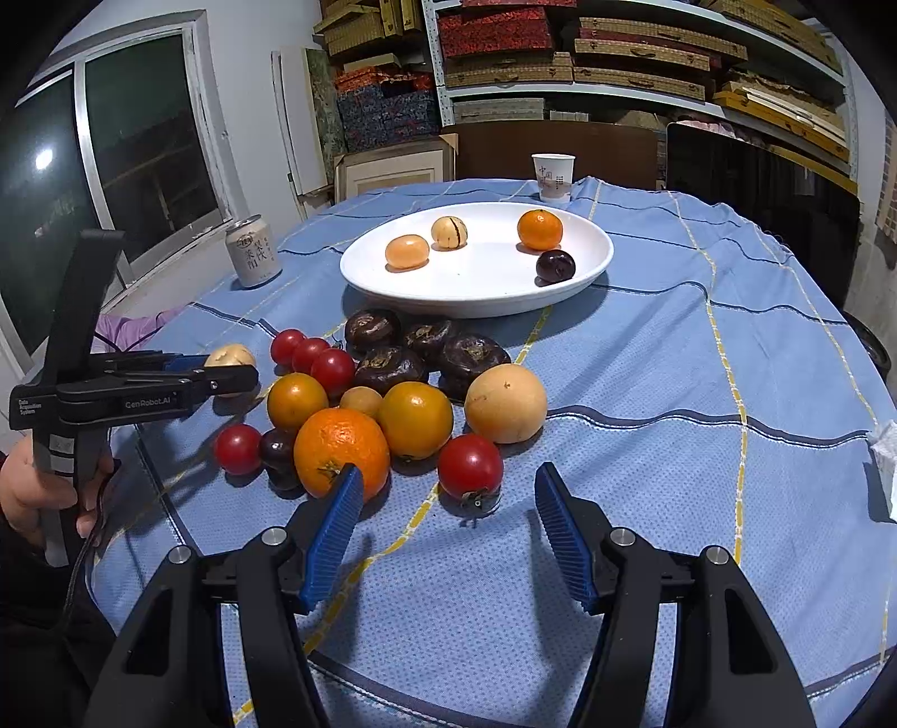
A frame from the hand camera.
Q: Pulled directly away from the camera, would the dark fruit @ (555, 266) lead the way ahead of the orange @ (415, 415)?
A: Yes.
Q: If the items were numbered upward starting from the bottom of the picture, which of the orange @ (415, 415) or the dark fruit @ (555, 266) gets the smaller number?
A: The orange.
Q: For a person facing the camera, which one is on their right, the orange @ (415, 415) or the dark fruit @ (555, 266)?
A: The orange.
